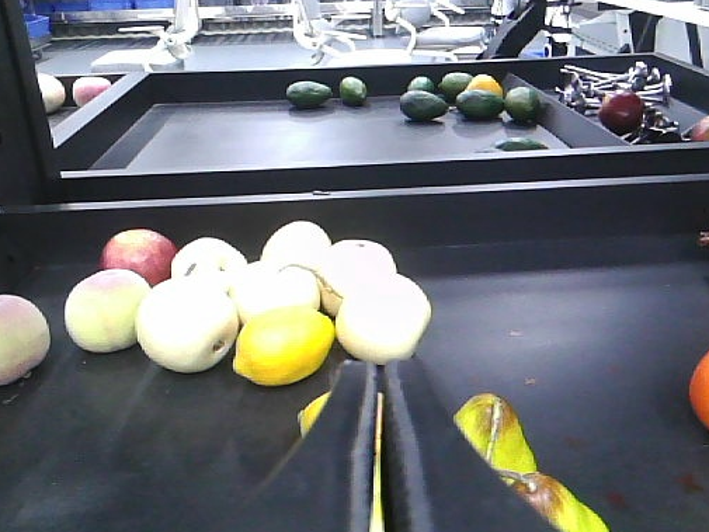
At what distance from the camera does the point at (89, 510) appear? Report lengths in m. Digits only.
0.489
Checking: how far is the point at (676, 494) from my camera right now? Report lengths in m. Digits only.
0.470
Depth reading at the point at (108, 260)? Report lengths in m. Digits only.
0.718
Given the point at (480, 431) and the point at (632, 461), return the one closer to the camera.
point at (480, 431)
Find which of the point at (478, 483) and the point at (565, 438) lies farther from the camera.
point at (565, 438)
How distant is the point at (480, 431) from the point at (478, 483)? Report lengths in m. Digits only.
0.354
